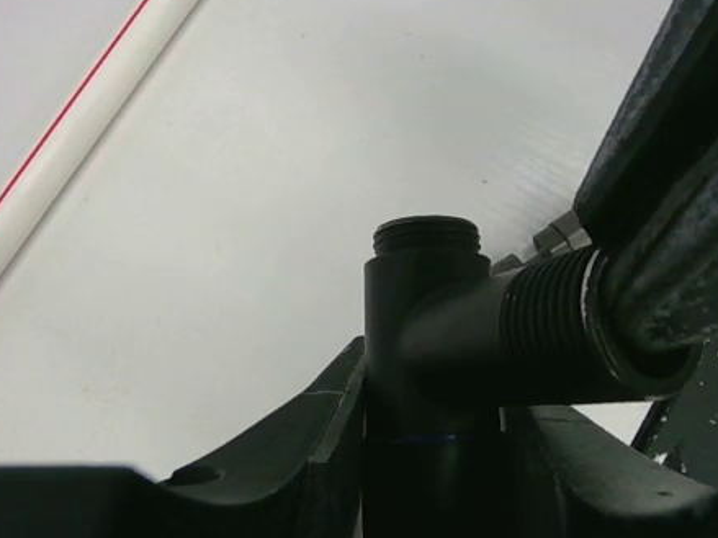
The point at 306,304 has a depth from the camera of 13.3 in.
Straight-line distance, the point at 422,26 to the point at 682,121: 12.6 in.
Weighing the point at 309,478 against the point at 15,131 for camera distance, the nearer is the point at 309,478.
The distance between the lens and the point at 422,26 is 13.9 in.
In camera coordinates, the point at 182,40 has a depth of 14.7 in.
